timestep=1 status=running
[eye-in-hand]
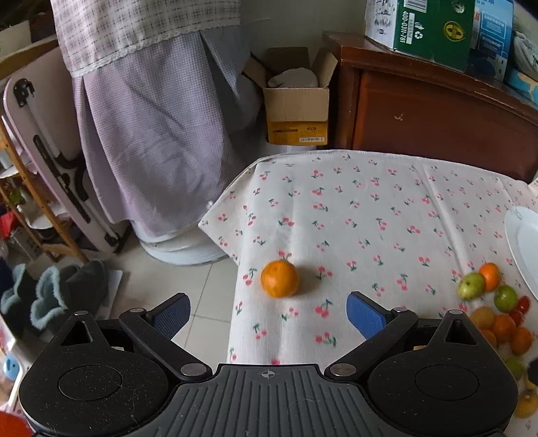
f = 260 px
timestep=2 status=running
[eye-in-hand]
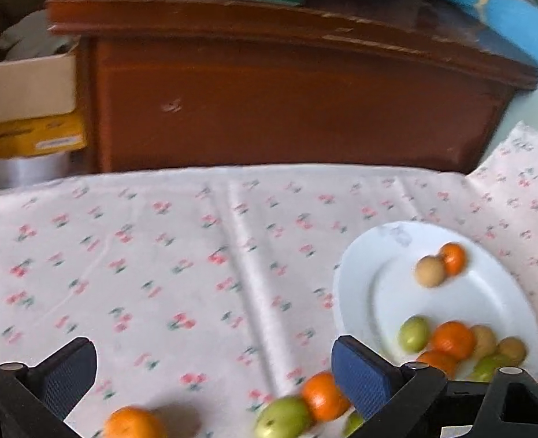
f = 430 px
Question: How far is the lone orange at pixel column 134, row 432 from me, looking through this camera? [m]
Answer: 0.20 m

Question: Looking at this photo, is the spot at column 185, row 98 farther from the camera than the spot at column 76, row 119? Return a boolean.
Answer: false

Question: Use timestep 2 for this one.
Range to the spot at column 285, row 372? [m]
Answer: 0.27 m

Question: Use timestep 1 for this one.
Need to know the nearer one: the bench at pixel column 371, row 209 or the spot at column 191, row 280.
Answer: the bench at pixel column 371, row 209

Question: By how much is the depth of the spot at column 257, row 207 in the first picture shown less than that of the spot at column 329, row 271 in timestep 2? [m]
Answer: 0.08 m

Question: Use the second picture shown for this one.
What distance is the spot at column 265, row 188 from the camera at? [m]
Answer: 0.40 m

